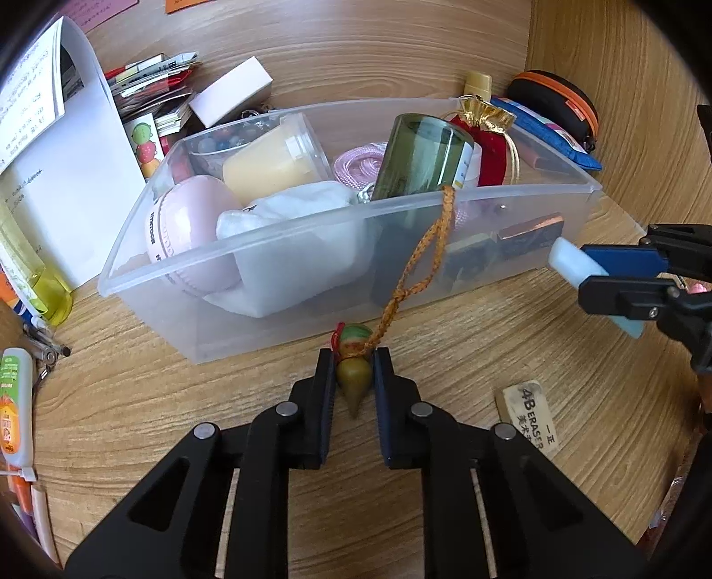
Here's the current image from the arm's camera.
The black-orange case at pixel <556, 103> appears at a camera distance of 234mm.
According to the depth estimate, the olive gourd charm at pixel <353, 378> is 113mm from the camera.
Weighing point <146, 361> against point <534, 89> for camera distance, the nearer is point <146, 361>.
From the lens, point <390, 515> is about 84mm away.
